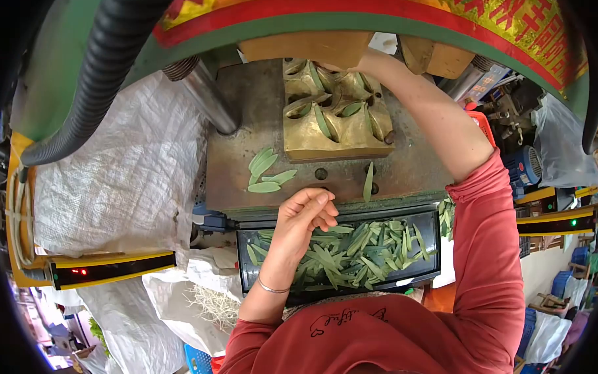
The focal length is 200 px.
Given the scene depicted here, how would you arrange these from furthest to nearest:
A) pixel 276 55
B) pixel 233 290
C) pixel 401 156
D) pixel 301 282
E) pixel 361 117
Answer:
pixel 233 290 > pixel 301 282 > pixel 401 156 > pixel 361 117 > pixel 276 55

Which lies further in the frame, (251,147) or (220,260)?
(220,260)

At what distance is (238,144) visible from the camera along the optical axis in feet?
1.172

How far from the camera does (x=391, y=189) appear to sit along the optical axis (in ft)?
1.058

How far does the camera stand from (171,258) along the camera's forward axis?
0.300m

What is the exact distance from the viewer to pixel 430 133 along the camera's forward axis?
0.645ft

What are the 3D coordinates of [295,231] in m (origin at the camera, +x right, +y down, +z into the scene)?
(-0.005, 0.060, 0.272)

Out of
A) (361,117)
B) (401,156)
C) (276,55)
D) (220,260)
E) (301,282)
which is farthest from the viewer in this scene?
(220,260)

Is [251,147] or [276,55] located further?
[251,147]

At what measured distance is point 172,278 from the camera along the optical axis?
41.9 cm

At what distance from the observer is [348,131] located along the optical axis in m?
0.277

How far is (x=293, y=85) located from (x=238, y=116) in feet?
0.430

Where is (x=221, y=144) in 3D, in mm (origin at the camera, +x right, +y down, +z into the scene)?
(-147, -80, 362)

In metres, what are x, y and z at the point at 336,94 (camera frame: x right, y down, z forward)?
(0.057, -0.143, 0.288)

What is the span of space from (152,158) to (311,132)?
0.257 m

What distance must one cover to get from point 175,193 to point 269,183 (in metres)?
0.193

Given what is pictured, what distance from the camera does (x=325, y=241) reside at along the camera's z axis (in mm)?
442

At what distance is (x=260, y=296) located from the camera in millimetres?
303

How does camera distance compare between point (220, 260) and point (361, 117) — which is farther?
point (220, 260)

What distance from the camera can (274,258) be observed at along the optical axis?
28.1 centimetres

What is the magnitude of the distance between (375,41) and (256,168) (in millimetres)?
265

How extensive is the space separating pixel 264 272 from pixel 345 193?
0.590 feet

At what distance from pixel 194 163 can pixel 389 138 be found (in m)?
0.405
